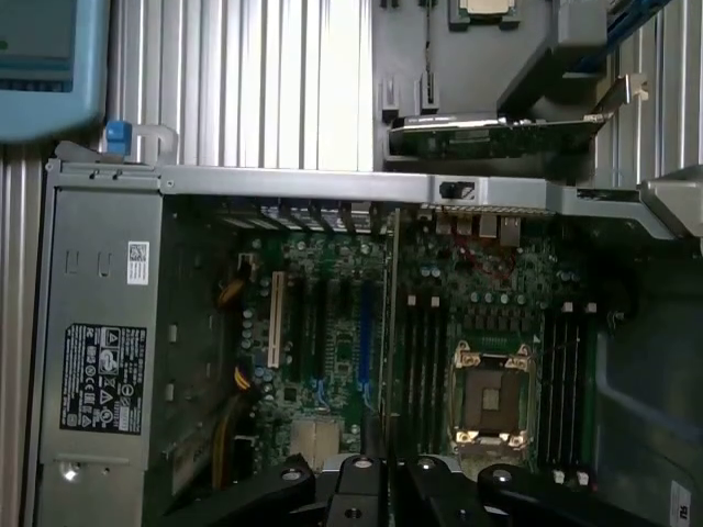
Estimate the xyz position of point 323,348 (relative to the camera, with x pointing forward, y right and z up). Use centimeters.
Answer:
(39.9, -2.5, -7.4)

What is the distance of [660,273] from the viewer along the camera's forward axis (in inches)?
12.12

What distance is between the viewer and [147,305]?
25.8cm

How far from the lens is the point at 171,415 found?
0.938 ft

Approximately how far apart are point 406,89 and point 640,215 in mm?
237

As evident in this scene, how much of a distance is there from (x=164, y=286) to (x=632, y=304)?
34.7 centimetres

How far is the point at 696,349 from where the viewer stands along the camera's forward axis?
27.1cm

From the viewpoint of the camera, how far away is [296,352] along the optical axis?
399mm

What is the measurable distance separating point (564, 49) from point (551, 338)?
0.24 metres

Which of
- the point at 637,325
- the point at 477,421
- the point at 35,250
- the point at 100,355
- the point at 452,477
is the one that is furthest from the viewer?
the point at 35,250

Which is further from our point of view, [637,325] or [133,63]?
[133,63]

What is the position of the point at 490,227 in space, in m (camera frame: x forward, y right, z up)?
(0.366, 0.118, 0.035)

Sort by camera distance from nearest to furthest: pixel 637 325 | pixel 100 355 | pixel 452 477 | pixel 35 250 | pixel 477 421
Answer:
pixel 452 477 → pixel 100 355 → pixel 637 325 → pixel 477 421 → pixel 35 250

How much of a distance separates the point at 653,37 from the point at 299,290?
413mm

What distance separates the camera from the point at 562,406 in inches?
15.23

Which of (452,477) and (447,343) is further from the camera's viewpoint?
(447,343)

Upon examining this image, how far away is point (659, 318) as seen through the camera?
31.1 centimetres

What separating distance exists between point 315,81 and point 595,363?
0.37m

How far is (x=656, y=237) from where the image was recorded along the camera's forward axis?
0.840 ft

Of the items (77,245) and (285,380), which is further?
(285,380)

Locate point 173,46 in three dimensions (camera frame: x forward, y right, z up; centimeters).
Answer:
(42.9, -17.8, 22.3)

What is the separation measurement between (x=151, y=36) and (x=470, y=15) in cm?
31.3

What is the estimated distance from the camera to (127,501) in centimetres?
25.8
